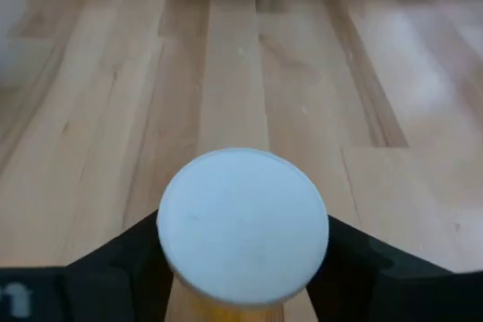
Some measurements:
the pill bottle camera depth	3 inches
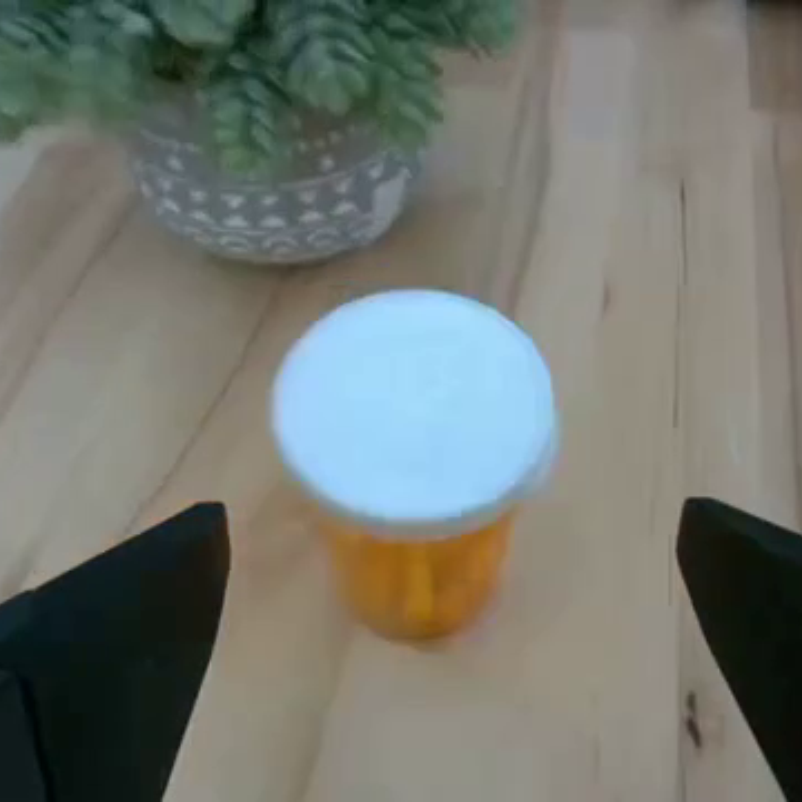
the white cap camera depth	4 inches
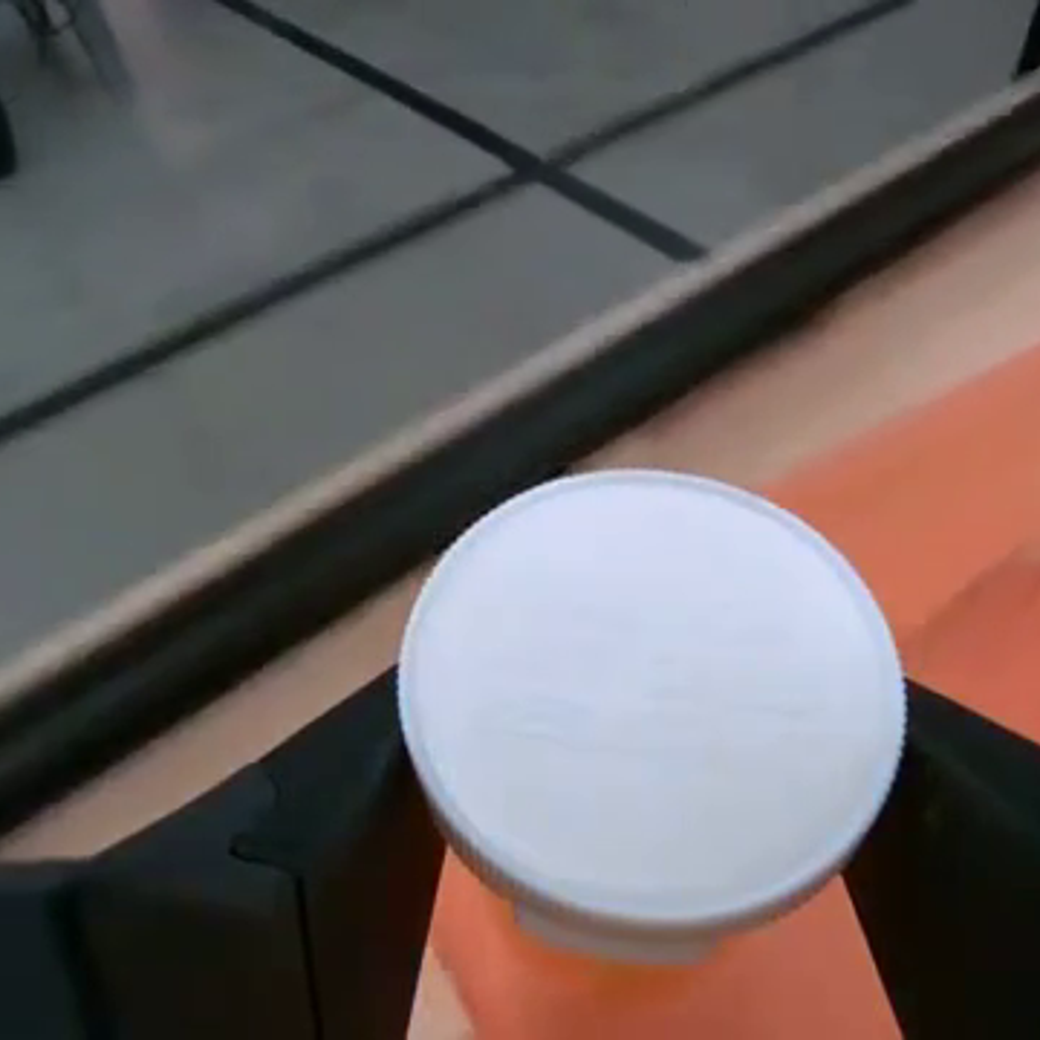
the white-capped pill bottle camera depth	3 inches
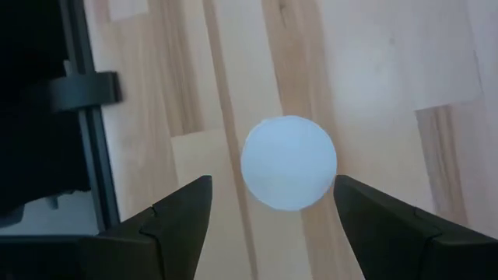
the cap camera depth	5 inches
